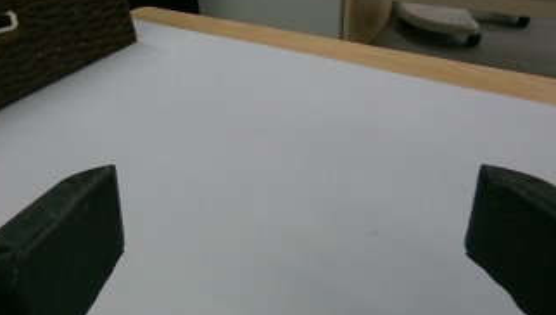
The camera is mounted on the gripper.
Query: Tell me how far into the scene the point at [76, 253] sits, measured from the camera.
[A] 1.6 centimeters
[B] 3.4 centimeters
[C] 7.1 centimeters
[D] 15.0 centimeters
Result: [C]
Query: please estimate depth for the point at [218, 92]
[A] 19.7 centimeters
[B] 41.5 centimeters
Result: [B]
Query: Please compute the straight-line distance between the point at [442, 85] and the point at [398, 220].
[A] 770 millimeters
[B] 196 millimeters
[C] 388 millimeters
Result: [B]
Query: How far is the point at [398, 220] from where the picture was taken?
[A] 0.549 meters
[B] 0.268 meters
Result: [B]
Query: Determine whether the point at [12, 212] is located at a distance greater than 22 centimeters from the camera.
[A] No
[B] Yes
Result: [B]
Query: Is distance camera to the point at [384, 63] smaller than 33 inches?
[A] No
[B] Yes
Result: [B]
